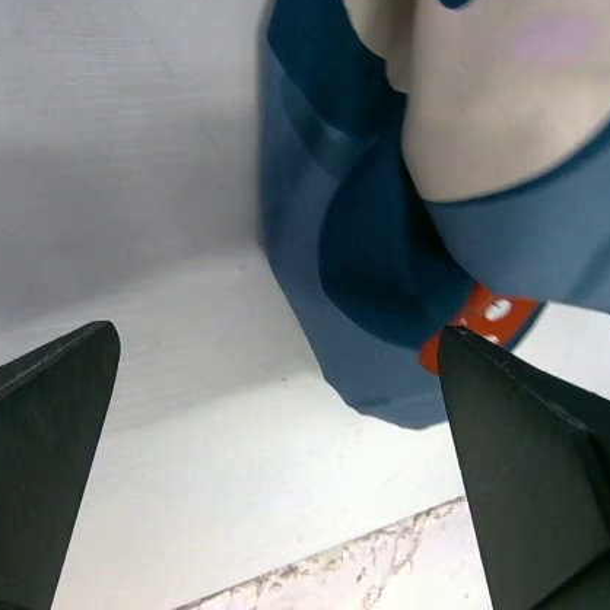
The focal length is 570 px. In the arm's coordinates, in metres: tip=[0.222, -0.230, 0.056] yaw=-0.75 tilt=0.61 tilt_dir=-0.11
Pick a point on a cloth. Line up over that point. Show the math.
Cloth: at (517, 98)
Going straight down, the gripper lands at: (226, 273)
Error right in the image ≈ 0.049 m
Error up in the image ≈ 0.059 m
Image right, in the arm's axes = (cos(yaw), sin(yaw)) = (cos(-0.75), sin(-0.75)) = (0.732, -0.682)
Image up, in the arm's axes = (-sin(yaw), cos(yaw)) = (0.682, 0.732)
Move = error right × image right + error up × image up = 0.049 × (0.732, -0.682) + 0.059 × (0.682, 0.732) = (0.076, 0.010) m
Goal = tip + move = (0.222, -0.230) + (0.076, 0.010) = (0.298, -0.220) m
Length of the move = √(0.076² + 0.010²) = 0.077 m
Lined up before the move (within 0.02 m)? 0.077 ≥ 0.02, so no
